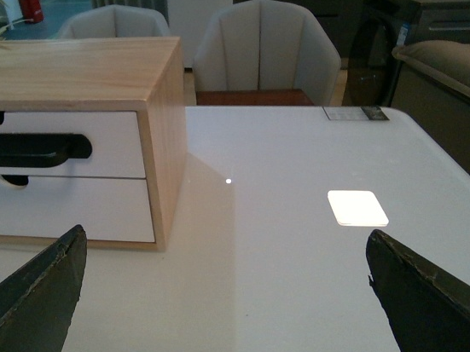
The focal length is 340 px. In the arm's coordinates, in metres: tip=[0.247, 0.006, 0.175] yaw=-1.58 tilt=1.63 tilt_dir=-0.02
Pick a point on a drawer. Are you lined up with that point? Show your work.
Drawer: pixel (109, 155)
Where the gripper would land if lowered straight down: below the image
Gap right in the image ≈ -0.106 m
Gap up in the image ≈ 0.252 m
Image right, in the arm's axes = (cos(yaw), sin(yaw)) = (cos(-1.58), sin(-1.58)) = (-0.009, -1.000)
Image up, in the arm's axes = (-sin(yaw), cos(yaw)) = (1.000, -0.009)
Move = gap right * image right + gap up * image up = -0.106 * (-0.009, -1.000) + 0.252 * (1.000, -0.009) = (0.253, 0.104) m
New position = tip + move = (0.247, 0.006) + (0.253, 0.104) = (0.500, 0.110) m
Distance to move = sqrt(0.253^2 + 0.104^2) = 0.274 m
Lined up (within 0.02 m)? 0.274 >= 0.02, so no
